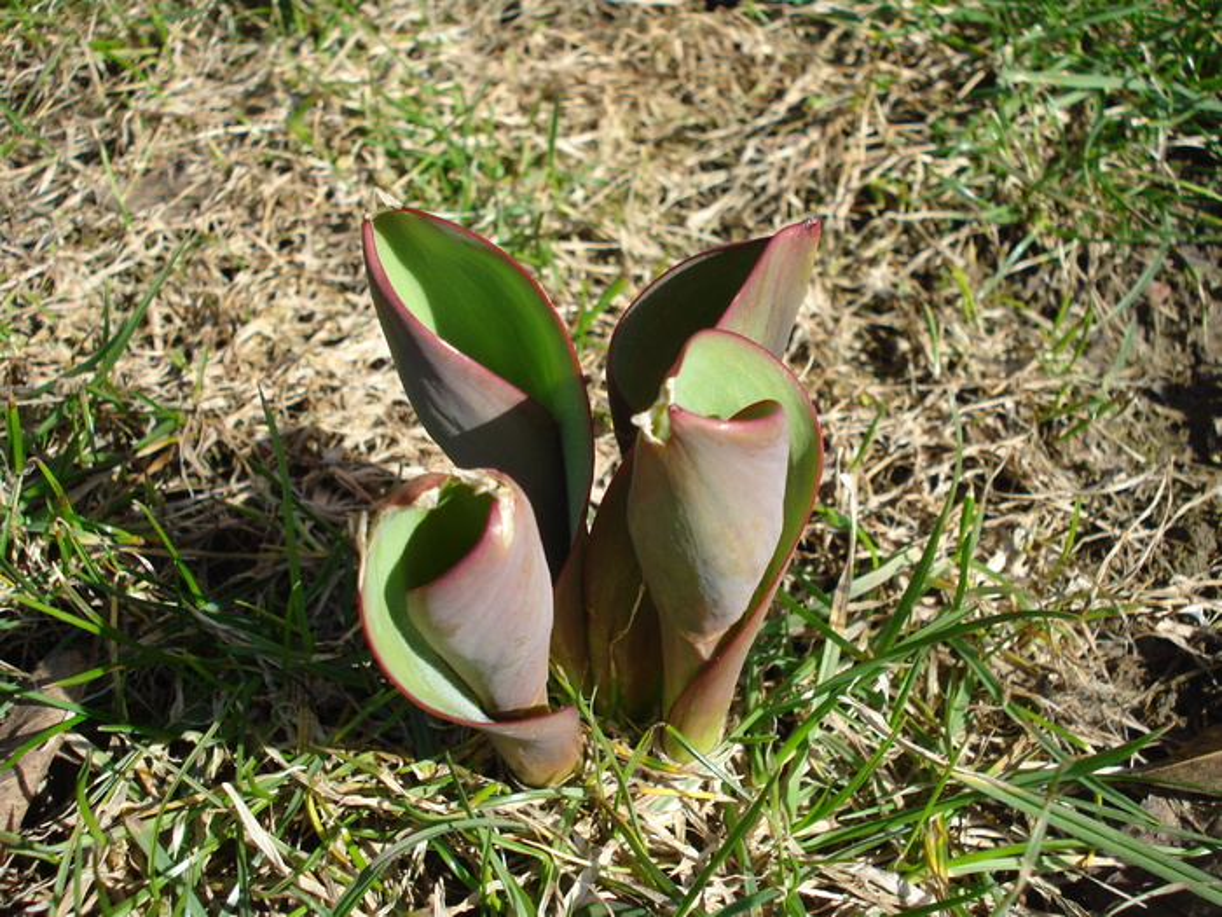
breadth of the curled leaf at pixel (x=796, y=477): 3.3 centimetres
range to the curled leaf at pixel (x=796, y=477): 31.2 centimetres
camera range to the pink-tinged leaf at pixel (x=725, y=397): 29.5 centimetres
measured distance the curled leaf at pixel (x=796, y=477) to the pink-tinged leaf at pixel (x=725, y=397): 2.8 centimetres
